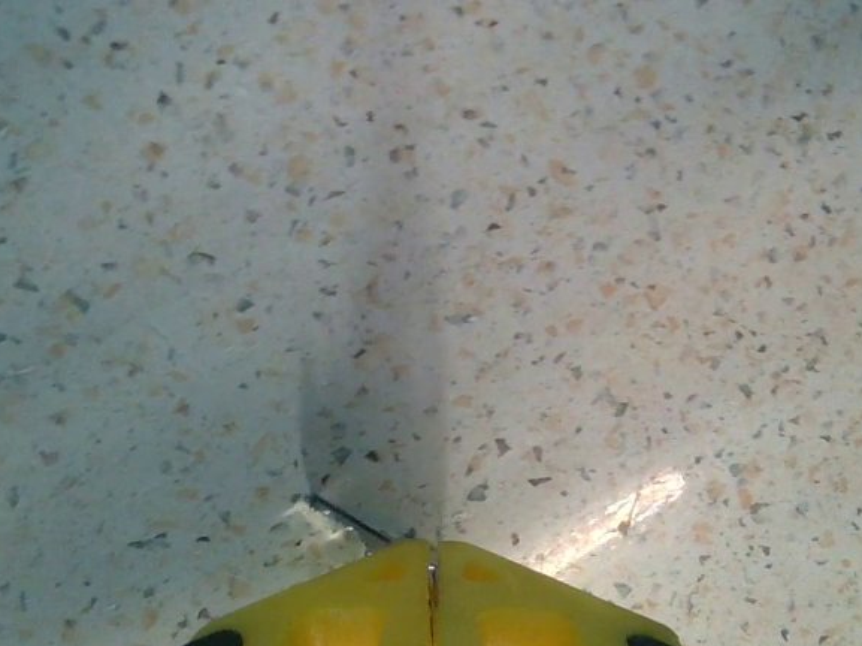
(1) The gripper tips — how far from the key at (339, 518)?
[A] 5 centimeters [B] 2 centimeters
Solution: [B] 2 centimeters
